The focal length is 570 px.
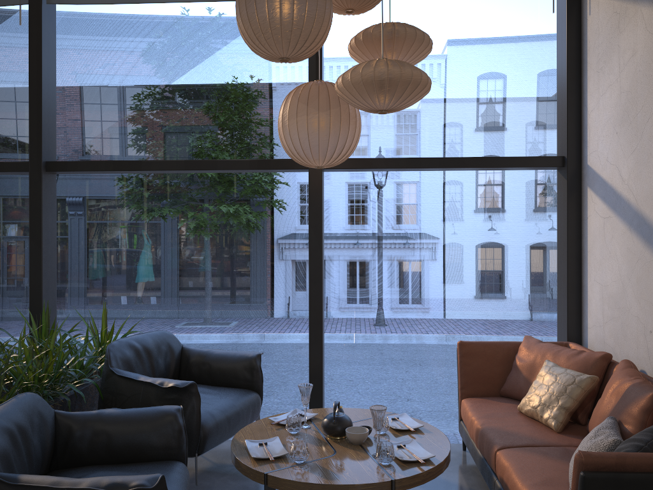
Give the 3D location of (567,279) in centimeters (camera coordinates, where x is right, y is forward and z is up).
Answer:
(169, 396, -24)

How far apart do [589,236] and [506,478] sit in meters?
1.91

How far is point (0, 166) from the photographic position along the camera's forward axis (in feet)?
13.9

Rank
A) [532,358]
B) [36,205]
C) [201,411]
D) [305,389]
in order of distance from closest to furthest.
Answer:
[305,389]
[201,411]
[532,358]
[36,205]

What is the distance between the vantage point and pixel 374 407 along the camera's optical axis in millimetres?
2662

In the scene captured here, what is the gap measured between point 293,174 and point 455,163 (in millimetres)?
1198

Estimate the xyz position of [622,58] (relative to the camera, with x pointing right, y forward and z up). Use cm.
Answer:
(175, 335, 111)

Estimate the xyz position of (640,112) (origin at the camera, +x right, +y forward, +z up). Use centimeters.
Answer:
(174, 313, 73)

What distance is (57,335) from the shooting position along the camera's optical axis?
14.3ft

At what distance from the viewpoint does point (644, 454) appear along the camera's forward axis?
5.92 feet

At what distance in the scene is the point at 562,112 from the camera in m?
4.05

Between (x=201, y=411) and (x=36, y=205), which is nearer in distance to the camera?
(x=201, y=411)

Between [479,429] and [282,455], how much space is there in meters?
1.21

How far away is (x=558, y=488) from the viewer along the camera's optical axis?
236 cm

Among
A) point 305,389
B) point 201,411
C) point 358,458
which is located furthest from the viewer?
point 201,411

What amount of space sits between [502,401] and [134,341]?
2402mm

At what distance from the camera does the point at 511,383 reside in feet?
12.1

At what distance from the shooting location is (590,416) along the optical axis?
3347mm

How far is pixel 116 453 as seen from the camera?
272cm

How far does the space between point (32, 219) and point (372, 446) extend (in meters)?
3.01

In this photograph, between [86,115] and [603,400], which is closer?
[603,400]

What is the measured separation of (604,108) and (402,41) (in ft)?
5.01

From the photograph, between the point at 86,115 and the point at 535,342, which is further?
the point at 86,115
